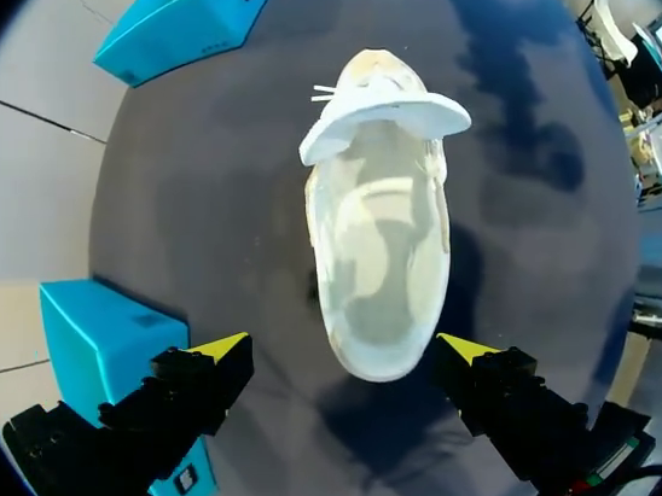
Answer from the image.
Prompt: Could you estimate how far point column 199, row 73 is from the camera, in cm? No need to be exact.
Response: 30

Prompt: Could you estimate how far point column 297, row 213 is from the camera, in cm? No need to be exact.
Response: 26

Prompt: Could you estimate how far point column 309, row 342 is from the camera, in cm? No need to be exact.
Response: 25

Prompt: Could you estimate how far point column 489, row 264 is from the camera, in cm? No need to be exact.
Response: 22

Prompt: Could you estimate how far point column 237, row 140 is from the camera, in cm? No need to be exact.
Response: 28

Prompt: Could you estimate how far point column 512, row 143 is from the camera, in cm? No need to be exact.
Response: 21

